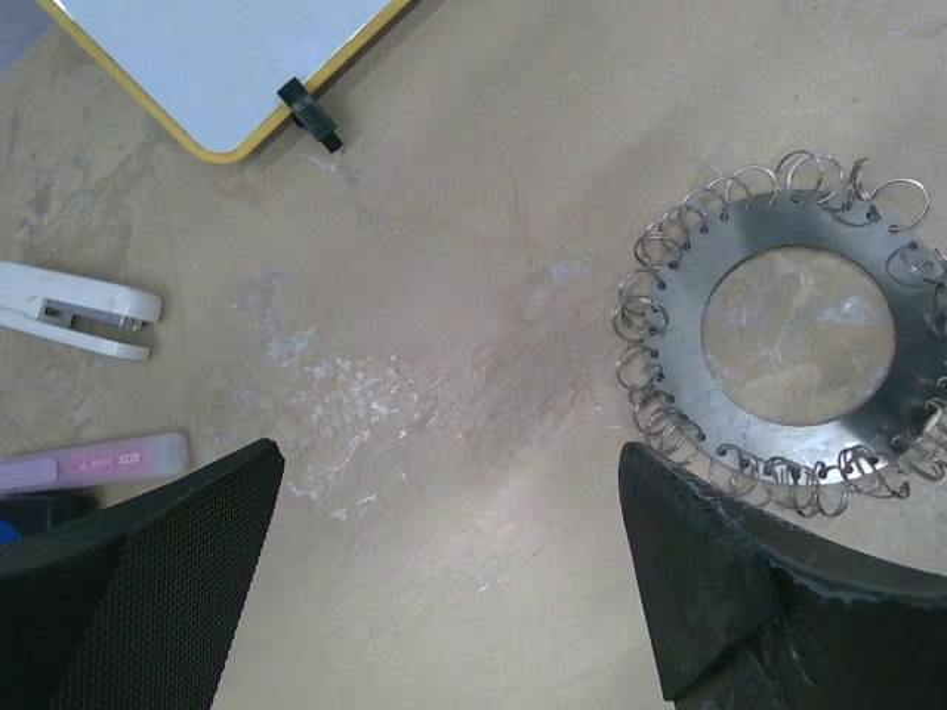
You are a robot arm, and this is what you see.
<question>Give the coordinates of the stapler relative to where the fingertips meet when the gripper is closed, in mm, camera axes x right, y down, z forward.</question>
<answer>(-243, -59, 176)</answer>
